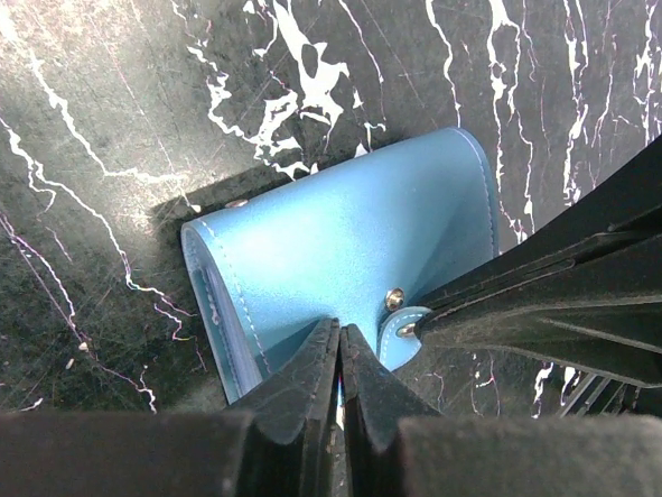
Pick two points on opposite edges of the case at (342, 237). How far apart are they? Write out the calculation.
Real span ≈ 5.7 cm
Edge pixels: (319, 173), (378, 338)
Apparent span = √((378 − 319)² + (338 − 173)²) = 175 px
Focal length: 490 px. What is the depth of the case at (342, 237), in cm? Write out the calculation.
Distance from the camera = focal length × real span / apparent span = 490 × 5.7 / 175 = 16.0 cm
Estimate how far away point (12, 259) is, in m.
0.11
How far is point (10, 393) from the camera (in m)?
0.12
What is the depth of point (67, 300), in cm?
12.3
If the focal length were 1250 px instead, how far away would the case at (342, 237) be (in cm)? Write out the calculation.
Distance from the camera = focal length × real span / apparent span = 1250 × 5.7 / 175 = 40.7 cm
